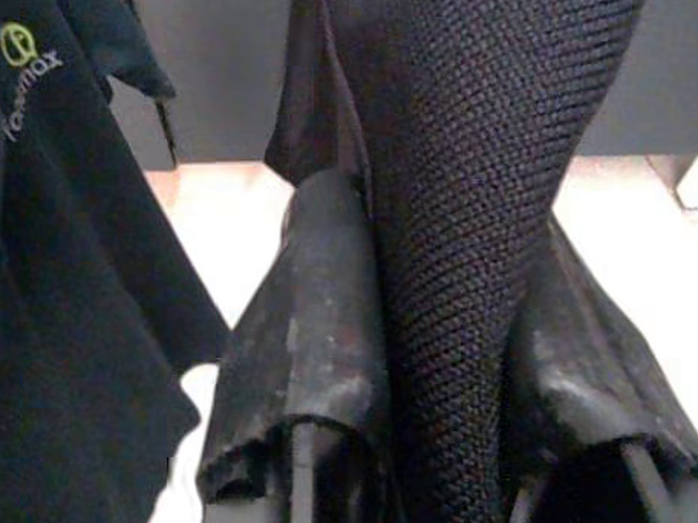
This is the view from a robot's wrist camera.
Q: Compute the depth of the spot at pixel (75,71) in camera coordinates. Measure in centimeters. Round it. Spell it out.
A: forty centimetres
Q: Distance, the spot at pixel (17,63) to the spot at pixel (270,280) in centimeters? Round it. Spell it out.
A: thirty-five centimetres
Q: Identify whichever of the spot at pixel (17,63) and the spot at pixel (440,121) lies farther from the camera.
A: the spot at pixel (17,63)
